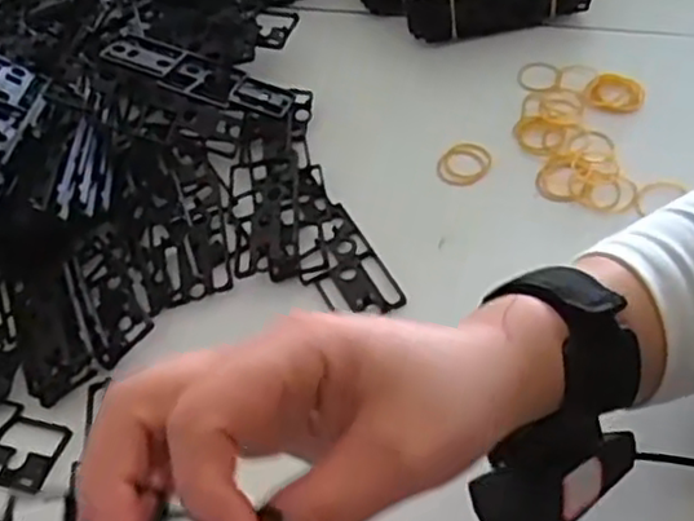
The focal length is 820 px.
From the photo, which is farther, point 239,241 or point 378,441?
point 239,241

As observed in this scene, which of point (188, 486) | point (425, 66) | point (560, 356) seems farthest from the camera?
point (425, 66)

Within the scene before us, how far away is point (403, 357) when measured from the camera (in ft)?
0.79

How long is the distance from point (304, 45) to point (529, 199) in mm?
226

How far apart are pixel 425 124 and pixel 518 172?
72 millimetres

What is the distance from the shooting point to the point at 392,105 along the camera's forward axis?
0.54 metres

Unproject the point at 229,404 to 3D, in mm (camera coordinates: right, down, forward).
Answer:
(-29, 36, 218)

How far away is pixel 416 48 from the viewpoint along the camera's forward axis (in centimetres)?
58.6

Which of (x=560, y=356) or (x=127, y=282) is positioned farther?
(x=127, y=282)

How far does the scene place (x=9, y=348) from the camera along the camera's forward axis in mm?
472

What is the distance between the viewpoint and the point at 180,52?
0.56m

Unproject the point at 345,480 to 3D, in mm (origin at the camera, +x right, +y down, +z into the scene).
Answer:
(0, 58, 225)

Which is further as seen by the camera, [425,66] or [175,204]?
[425,66]

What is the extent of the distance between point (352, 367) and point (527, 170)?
0.974 feet

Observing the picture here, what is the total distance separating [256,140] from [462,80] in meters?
0.14

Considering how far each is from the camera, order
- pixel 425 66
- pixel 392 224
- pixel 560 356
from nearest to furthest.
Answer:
1. pixel 560 356
2. pixel 392 224
3. pixel 425 66

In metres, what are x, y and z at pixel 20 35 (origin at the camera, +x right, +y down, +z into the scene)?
(-0.225, -0.158, 0.595)

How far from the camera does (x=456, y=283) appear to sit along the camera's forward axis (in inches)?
17.66

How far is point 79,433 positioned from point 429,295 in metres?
0.19

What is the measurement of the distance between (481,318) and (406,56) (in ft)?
1.13

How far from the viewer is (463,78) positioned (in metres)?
0.56

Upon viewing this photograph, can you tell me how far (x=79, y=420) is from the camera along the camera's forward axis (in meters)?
0.44

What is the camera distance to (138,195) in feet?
1.71
